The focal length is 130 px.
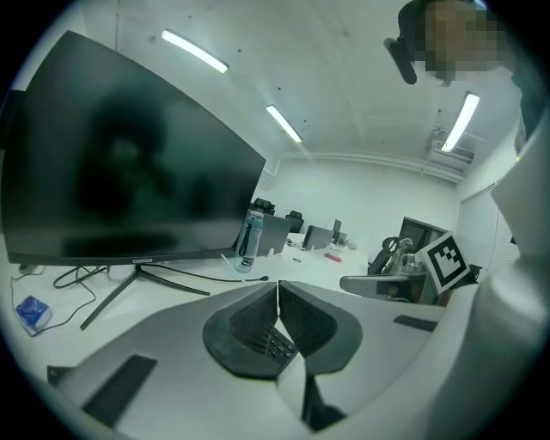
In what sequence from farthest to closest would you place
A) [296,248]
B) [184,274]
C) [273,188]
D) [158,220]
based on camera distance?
[273,188]
[296,248]
[184,274]
[158,220]

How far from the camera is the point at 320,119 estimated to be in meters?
2.54

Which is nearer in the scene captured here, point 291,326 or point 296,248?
point 291,326

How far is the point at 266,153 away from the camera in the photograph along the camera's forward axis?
3824 millimetres

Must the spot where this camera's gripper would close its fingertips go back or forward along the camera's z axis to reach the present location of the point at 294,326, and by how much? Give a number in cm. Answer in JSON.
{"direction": "back", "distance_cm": 2.1}

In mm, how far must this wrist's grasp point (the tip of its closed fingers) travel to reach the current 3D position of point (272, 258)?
705

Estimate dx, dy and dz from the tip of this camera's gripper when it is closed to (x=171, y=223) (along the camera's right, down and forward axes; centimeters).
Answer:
(-24.6, -4.1, 13.8)

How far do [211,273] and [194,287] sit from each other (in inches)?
4.02

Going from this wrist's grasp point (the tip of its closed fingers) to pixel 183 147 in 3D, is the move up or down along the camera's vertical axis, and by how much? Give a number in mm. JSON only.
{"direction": "up", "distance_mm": 198}

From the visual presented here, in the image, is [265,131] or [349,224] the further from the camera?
[265,131]

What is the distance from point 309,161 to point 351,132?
4.768ft

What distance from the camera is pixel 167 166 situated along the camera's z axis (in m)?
0.20

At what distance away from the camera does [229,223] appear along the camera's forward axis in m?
0.41

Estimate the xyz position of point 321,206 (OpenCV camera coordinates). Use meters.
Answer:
(1.219, -0.317, 3.360)

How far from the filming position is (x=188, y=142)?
0.706ft

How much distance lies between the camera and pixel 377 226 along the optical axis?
99.91 inches

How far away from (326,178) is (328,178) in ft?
0.24

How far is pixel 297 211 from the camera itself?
3733mm

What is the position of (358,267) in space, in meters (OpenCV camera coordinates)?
(0.817, 0.489, 1.115)

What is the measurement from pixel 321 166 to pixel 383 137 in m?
1.79

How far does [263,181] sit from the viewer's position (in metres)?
4.37

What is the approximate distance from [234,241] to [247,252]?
2.85 inches

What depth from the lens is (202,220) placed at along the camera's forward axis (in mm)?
319

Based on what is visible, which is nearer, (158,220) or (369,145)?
(158,220)

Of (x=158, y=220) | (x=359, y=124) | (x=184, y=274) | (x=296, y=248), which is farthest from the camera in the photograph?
(x=359, y=124)

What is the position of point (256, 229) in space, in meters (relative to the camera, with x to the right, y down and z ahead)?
(-0.078, 0.045, 0.505)

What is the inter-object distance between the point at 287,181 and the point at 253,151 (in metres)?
3.82
